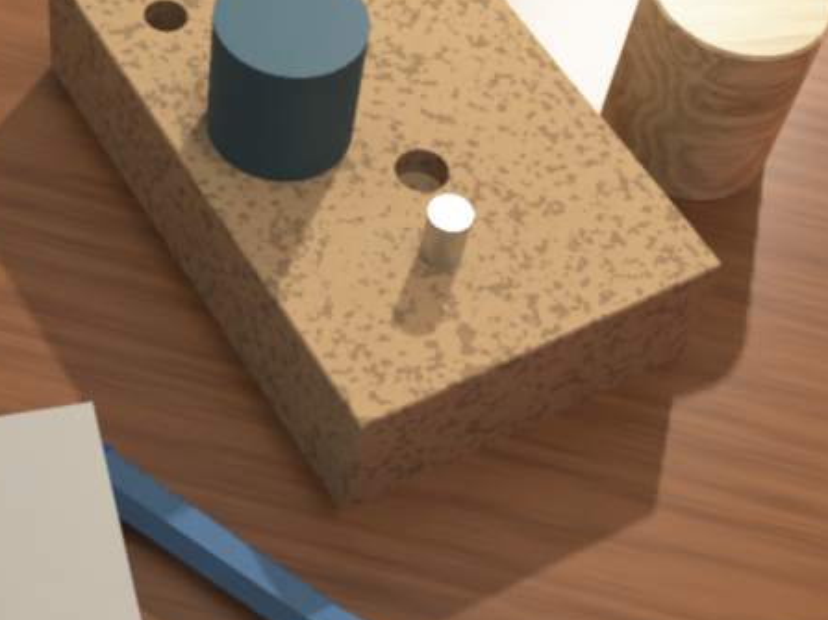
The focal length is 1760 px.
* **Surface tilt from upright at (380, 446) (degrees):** 0°
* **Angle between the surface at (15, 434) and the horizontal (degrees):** 0°
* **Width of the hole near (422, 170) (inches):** 0.4 inches
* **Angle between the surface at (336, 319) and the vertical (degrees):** 90°
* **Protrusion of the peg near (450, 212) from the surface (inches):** 0.5 inches
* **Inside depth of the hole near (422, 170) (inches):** 0.3 inches
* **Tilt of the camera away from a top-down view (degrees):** 37°
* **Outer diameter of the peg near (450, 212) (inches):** 0.3 inches
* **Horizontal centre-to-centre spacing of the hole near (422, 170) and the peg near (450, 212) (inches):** 0.8 inches
